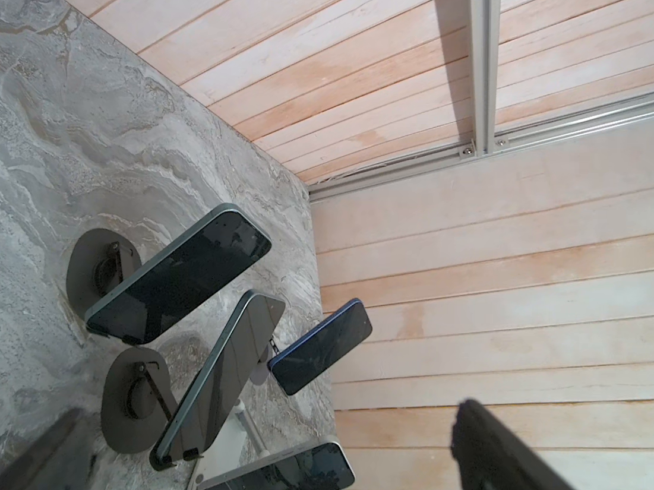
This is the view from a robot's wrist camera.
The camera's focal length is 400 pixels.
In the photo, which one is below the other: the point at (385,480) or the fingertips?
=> the point at (385,480)
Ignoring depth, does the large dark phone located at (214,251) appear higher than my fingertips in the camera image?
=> yes
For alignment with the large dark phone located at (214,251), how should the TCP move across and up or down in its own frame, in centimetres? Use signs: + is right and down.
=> -4.1, 8.5
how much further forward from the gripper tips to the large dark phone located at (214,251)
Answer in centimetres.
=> 19.7
